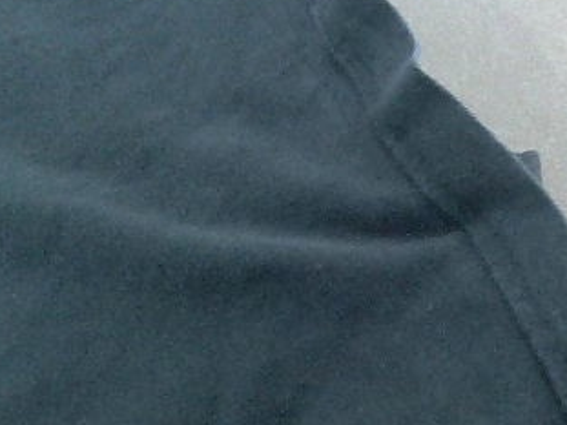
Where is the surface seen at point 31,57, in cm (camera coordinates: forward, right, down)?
(28.9, -8.1, -5.0)

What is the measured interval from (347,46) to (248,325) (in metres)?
0.085

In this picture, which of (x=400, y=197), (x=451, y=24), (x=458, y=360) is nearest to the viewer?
(x=458, y=360)

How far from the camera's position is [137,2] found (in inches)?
11.19

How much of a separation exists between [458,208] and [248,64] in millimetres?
84

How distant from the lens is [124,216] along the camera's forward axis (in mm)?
249

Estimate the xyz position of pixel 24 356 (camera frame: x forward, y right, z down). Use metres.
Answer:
(0.244, -0.073, 0.041)

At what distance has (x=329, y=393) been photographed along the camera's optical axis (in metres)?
0.207

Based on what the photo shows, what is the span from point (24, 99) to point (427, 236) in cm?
14.4

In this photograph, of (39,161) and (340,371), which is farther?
(39,161)

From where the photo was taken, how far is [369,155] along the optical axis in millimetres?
228

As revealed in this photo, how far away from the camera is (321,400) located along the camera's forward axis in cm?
20.7

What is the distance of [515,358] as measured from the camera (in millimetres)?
190

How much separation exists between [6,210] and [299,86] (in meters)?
0.097

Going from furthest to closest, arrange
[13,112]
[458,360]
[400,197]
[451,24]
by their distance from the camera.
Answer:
[13,112], [451,24], [400,197], [458,360]

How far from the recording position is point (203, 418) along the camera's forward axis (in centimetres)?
21.8

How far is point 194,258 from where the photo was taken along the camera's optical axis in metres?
0.235

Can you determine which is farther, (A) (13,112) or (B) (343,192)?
(A) (13,112)

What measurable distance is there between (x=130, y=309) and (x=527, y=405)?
112mm

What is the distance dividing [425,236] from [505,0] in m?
0.084

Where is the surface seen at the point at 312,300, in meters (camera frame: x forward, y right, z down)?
(0.218, 0.008, 0.023)

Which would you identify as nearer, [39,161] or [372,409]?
[372,409]

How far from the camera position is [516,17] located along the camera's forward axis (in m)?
0.247
